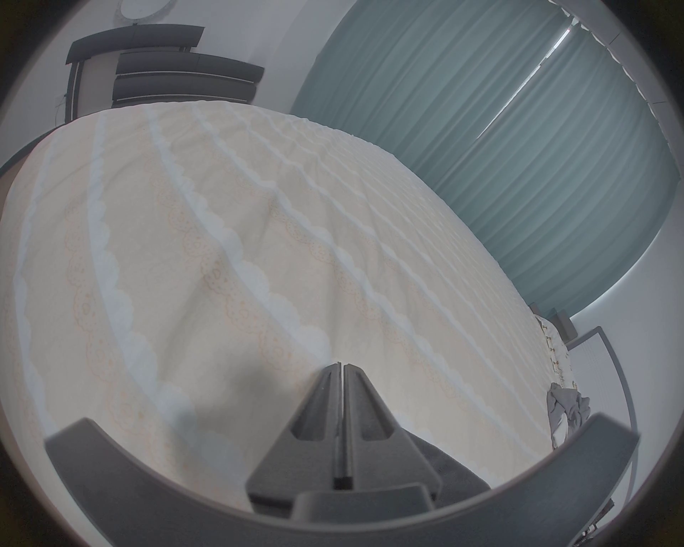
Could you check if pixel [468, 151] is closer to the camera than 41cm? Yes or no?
no
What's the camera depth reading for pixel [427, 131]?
roughly 110.7cm
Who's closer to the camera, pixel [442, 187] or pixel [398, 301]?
pixel [398, 301]
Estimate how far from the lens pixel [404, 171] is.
roughly 78.4cm
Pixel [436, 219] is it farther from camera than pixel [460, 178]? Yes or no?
no
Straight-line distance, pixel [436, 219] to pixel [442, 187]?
roughly 101.9cm
